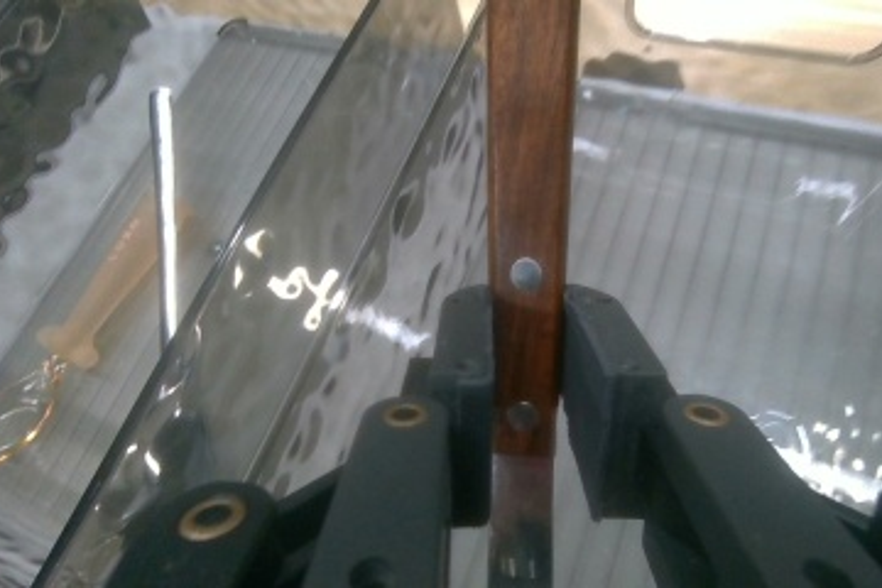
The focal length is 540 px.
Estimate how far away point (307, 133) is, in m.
0.16
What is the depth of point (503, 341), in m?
0.09
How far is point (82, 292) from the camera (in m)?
0.24
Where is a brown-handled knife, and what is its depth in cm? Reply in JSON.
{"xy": [532, 25], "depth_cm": 7.8}
